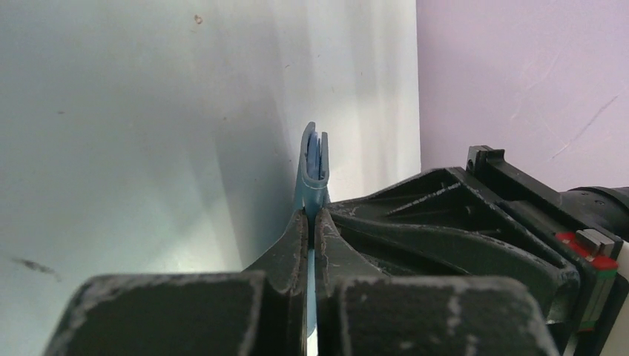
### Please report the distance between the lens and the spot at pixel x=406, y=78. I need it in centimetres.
Roughly 51.7 centimetres.

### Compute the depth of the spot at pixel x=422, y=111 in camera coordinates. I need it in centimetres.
67.6 centimetres.

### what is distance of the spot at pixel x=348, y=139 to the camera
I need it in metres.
Approximately 0.308 metres.

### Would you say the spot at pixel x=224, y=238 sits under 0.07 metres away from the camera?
no

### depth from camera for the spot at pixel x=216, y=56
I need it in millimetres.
It's roughly 157 millimetres from the lens.

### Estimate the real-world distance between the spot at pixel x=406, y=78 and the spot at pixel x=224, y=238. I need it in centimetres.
It comes to 44.7 centimetres.

